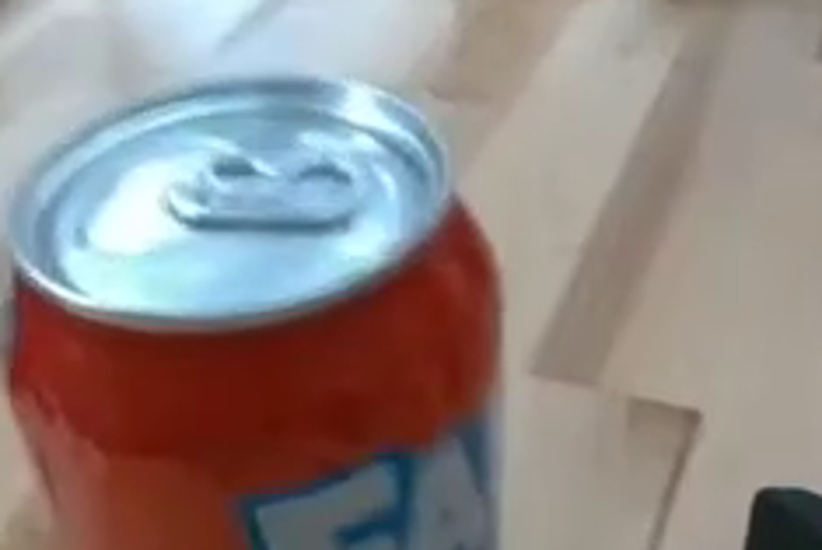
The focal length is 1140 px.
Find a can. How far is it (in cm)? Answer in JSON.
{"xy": [257, 485], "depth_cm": 12.4}
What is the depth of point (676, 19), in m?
0.42
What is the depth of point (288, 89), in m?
0.15
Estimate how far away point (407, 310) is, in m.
0.12
